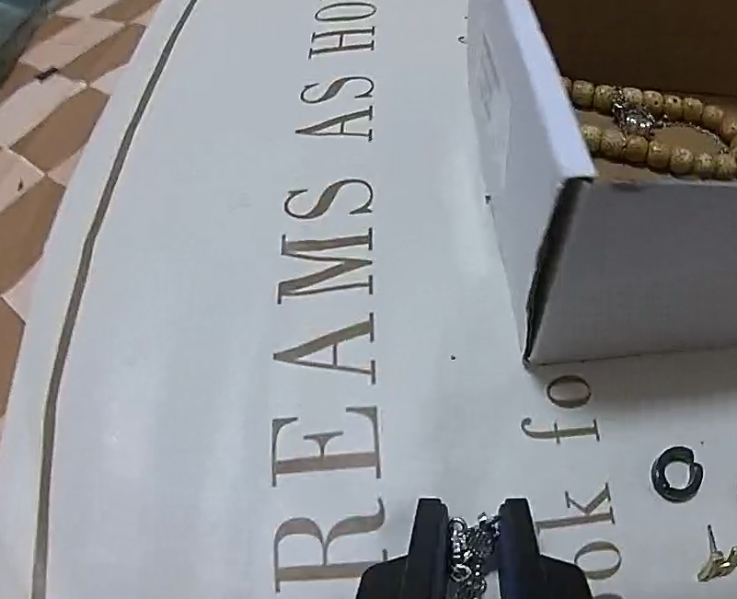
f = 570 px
Prompt: Between pixel column 654, row 544 and pixel column 582, row 366, how much farther out is the latter in meters? Number only.
Response: 0.027

Prompt: Let me know whether pixel column 562, row 142 is farther from the camera than 0.04m. Answer yes or no.
Response: Yes.

Prompt: Tell me the distance between the camera and pixel column 74, row 422. In meters, please. Number only.
Response: 0.150

Prompt: the depth at pixel column 540, row 121 in meters? Number only.
Response: 0.094

Prompt: From where this photo was taken, how far away is pixel column 670, row 524 in meters? Number only.
Response: 0.115

